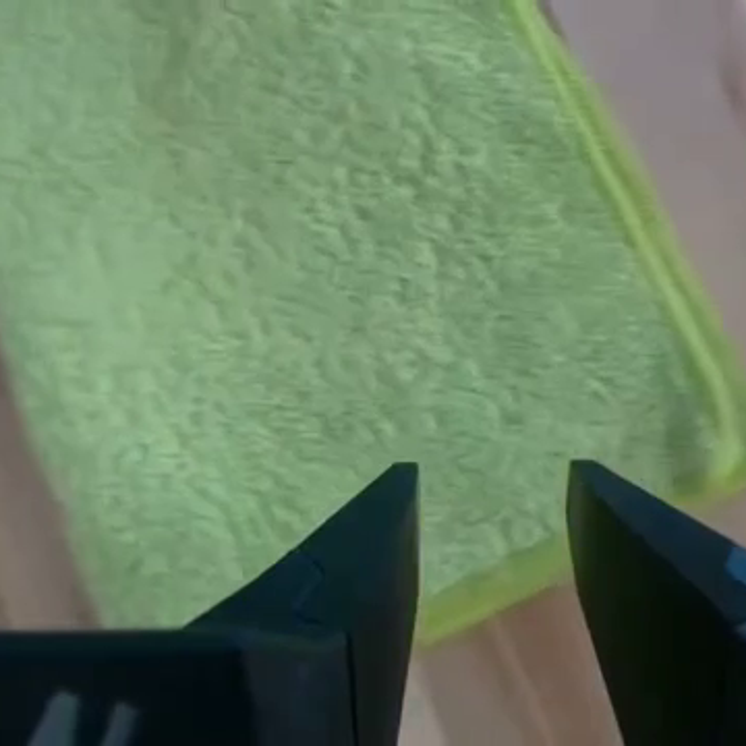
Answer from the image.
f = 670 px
Operator: I want to know the distance between the gripper fingertips and the green towel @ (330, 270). I need it in millimetres.
Robot: 78 mm
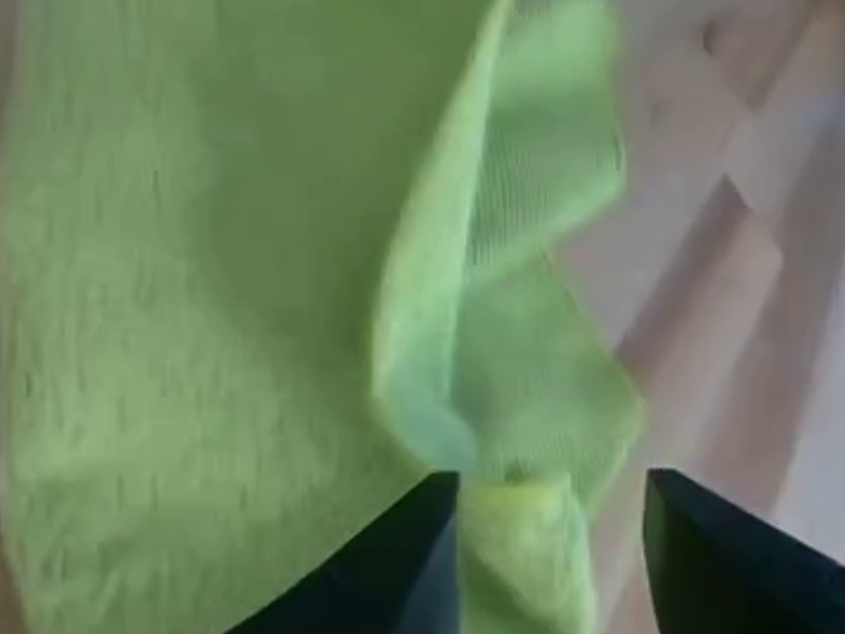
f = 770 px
Operator: I want to know the distance between the gripper fingertips and the green towel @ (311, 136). I need it in millimetres.
Robot: 125 mm
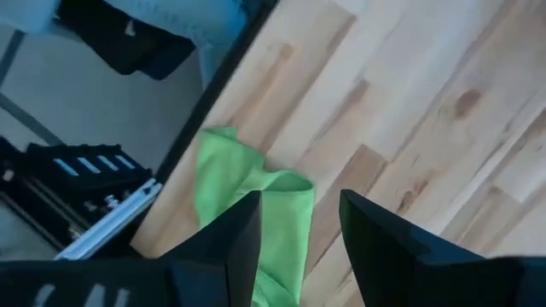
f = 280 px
Operator: I want to know the distance between the gripper fingertips and the green towel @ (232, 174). I need it in millimetres.
Robot: 248 mm
